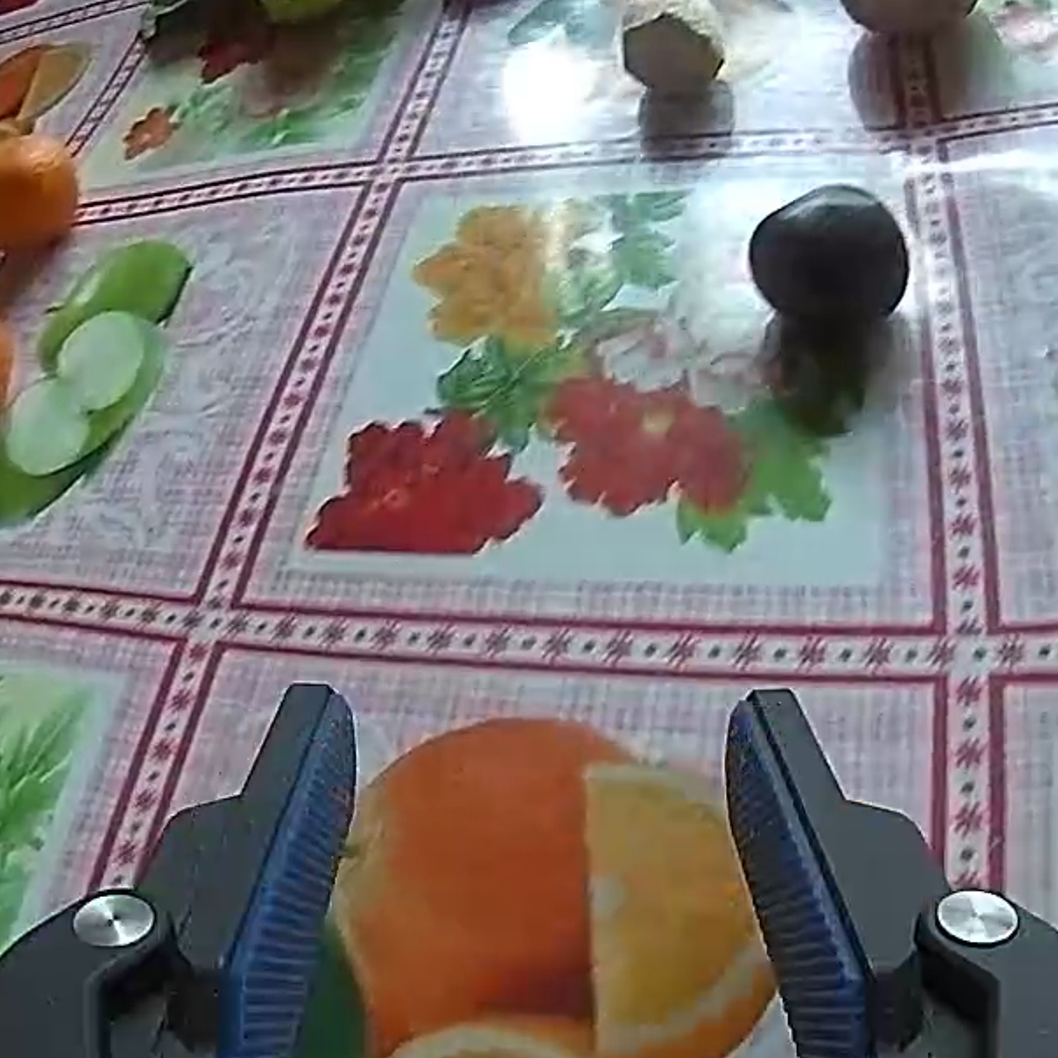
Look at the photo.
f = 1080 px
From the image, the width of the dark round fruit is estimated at 3 centimetres.
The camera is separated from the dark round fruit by 18 centimetres.
